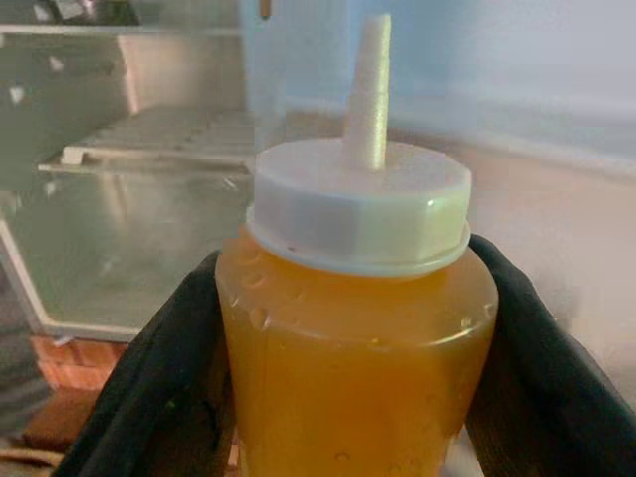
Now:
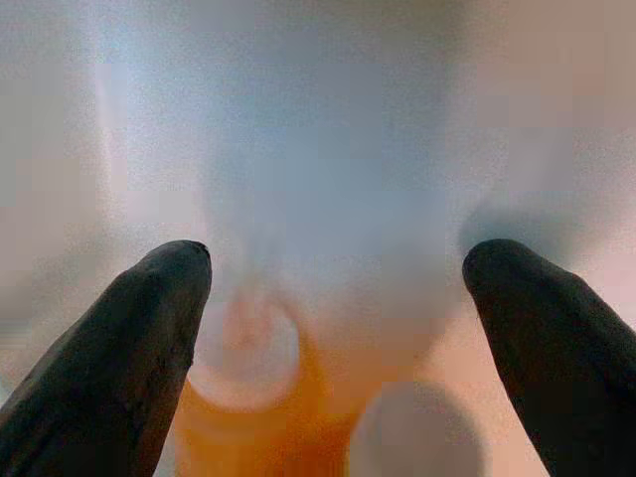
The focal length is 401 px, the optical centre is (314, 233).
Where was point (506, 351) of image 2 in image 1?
on the gripper
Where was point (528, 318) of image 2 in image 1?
on the gripper
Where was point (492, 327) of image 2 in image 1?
on the gripper
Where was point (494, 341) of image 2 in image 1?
on the gripper
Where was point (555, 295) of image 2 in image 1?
on the gripper
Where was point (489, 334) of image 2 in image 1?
on the gripper
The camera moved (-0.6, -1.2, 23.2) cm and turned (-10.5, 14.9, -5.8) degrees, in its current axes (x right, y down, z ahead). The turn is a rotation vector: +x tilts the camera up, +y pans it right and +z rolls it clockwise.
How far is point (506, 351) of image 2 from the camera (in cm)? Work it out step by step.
In image 1: it moves with the camera, so can't triangulate
Estimated depth ≈ 8.3 cm
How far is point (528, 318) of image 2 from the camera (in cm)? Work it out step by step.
In image 1: it moves with the camera, so can't triangulate
Estimated depth ≈ 7.8 cm
